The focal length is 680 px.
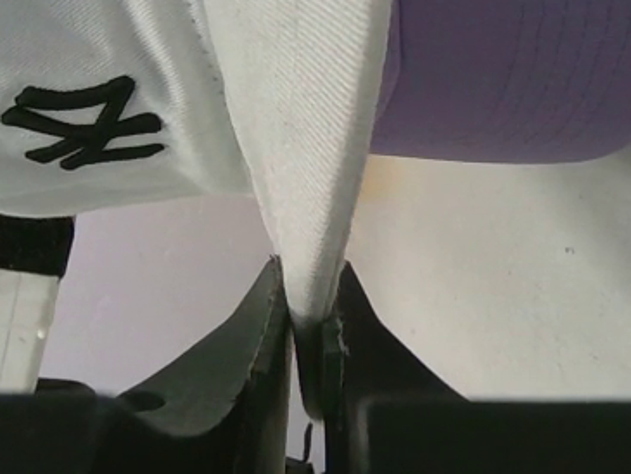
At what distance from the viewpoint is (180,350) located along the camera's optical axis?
1.06m

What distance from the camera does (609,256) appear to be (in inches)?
9.74

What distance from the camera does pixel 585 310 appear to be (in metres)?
0.27

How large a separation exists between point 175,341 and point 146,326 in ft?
0.17

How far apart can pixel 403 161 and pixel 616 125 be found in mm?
300

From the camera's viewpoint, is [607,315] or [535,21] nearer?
[535,21]

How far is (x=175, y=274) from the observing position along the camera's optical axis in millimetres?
1023

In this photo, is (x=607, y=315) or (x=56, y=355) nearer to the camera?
(x=607, y=315)

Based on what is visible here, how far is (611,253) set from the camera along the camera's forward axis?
0.806 ft

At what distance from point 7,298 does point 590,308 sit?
0.42 meters

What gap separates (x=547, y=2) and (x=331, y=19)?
0.07m

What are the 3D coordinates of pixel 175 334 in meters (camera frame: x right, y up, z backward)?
(-0.211, -0.147, -1.049)

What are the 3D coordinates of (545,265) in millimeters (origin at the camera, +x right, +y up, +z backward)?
(102, -12, -297)

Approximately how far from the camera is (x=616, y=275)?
24.5cm

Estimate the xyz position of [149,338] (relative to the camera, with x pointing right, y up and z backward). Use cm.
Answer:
(-24.9, -15.1, -104.1)

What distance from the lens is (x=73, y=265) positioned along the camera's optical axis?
98.5 cm

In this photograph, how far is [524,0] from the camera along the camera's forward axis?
13.8 cm

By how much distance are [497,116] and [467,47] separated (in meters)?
0.03

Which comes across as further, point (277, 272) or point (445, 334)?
point (445, 334)

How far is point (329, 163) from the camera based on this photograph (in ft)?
0.33

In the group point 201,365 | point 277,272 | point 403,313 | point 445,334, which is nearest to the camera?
point 201,365

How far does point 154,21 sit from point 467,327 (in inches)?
12.47

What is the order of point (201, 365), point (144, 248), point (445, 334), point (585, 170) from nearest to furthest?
1. point (201, 365)
2. point (585, 170)
3. point (445, 334)
4. point (144, 248)
